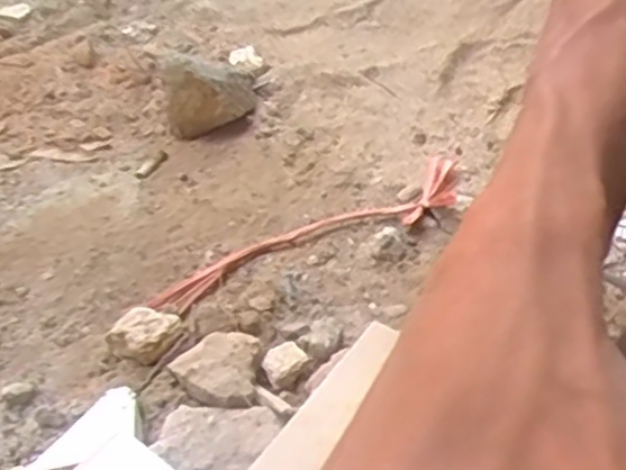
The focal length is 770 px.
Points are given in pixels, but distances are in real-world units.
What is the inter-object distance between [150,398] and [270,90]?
0.333m

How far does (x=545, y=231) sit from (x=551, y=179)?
0.057 ft

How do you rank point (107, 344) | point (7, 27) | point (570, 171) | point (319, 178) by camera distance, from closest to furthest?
point (570, 171), point (107, 344), point (319, 178), point (7, 27)

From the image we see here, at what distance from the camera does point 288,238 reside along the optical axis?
530 mm

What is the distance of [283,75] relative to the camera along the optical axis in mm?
695

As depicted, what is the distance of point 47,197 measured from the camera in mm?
577

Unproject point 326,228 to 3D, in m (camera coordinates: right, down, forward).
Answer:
(0.009, -0.004, 0.538)

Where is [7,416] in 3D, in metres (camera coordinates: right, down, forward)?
(-0.173, 0.102, 0.434)

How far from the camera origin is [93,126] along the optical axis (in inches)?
25.96

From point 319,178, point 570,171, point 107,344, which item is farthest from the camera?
point 319,178

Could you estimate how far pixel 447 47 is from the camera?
693 millimetres

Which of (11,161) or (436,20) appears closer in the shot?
(11,161)

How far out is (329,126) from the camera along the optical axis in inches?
24.98

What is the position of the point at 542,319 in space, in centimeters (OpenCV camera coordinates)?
(5.0, 1.9, 16.8)

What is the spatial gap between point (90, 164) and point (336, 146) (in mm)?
197

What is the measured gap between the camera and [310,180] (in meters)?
0.582

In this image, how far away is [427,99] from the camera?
64.7 centimetres

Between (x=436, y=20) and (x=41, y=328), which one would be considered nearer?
(x=41, y=328)

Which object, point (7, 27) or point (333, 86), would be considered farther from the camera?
point (7, 27)

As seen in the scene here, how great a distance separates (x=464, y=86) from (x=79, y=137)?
32.8 centimetres

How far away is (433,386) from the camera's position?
0.559ft

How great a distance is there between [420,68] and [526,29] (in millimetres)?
104

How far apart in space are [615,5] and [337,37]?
50.9 cm
